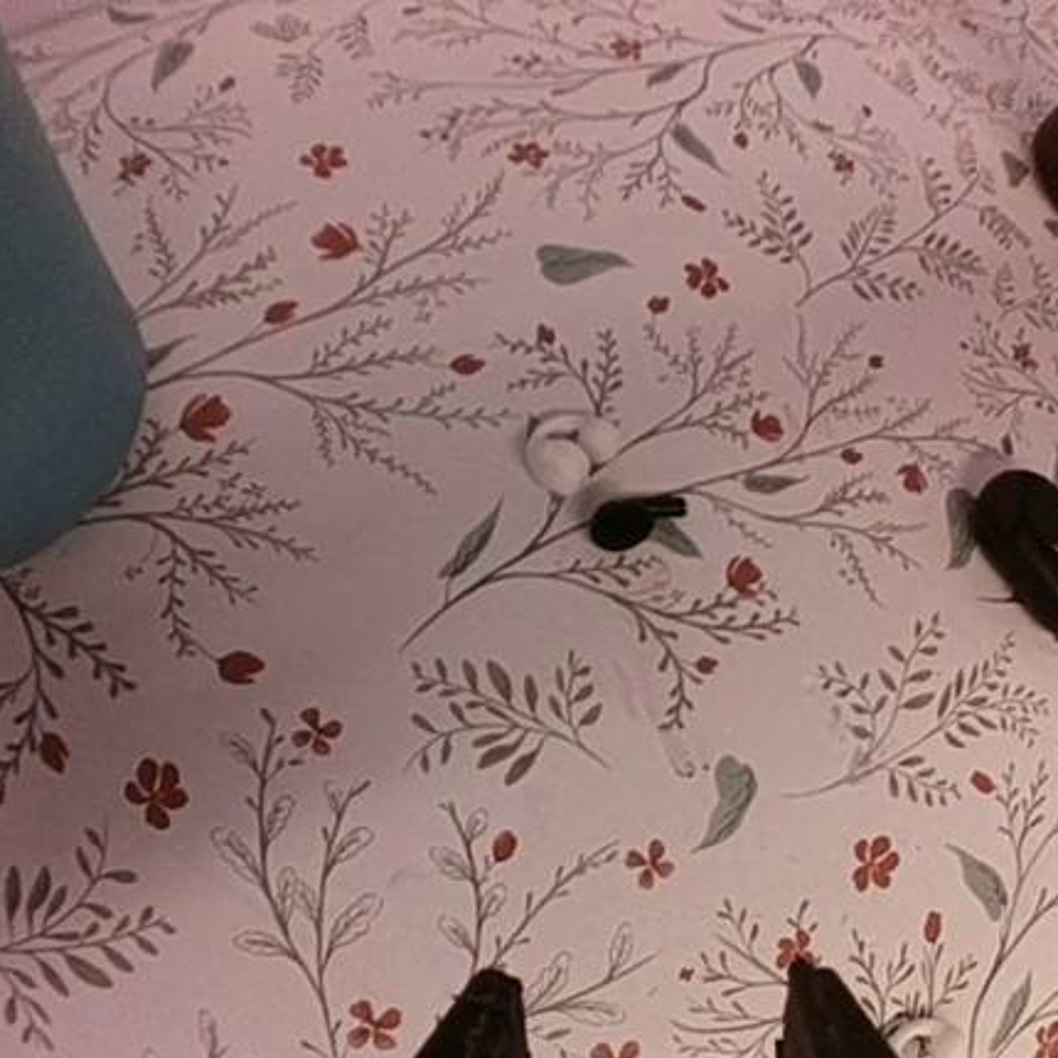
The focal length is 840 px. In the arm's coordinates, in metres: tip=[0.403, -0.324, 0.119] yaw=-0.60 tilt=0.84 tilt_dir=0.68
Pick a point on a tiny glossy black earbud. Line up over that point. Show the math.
Tiny glossy black earbud: at (621, 522)
Where the gripper would land: (520, 934)
Offset right in the image ≈ 0.023 m
Offset up in the image ≈ 0.112 m
Image right, in the arm's axes = (cos(yaw), sin(yaw)) = (cos(-0.60), sin(-0.60)) = (0.825, -0.565)
Image up, in the arm's axes = (-sin(yaw), cos(yaw)) = (0.565, 0.825)
Move = offset right · image right + offset up · image up = 0.023 · (0.825, -0.565) + 0.112 · (0.565, 0.825) = (0.082, 0.079) m
New position = tip + move = (0.403, -0.324) + (0.082, 0.079) = (0.485, -0.245) m
Length of the move = √(0.082² + 0.079²) = 0.114 m
Lined up before the move (within 0.02 m)? 0.114 ≥ 0.02, so no
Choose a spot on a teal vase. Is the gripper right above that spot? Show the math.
Teal vase: at (8, 345)
Where the gripper would land: (520, 934)
Offset right in the image ≈ -0.125 m
Offset up in the image ≈ 0.107 m
Image right, in the arm's axes = (cos(yaw), sin(yaw)) = (cos(-0.60), sin(-0.60)) = (0.825, -0.565)
Image up, in the arm's axes = (-sin(yaw), cos(yaw)) = (0.565, 0.825)
Move = offset right · image right + offset up · image up = -0.125 · (0.825, -0.565) + 0.107 · (0.565, 0.825) = (-0.043, 0.159) m
New position = tip + move = (0.403, -0.324) + (-0.043, 0.159) = (0.360, -0.165) m
Length of the move = √((-0.043)² + 0.159²) = 0.165 m
Lined up (within 0.02 m)? 0.165 ≥ 0.02, so no
